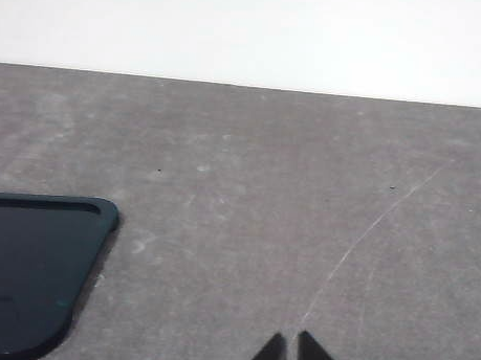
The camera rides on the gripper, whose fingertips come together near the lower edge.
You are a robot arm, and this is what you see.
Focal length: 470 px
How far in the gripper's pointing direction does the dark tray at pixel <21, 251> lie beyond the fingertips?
Looks like 18.8 cm.
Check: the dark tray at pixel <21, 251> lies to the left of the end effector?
yes
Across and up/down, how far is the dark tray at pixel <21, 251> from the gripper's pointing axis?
Move the gripper 17.9 cm to the left and 5.3 cm down.
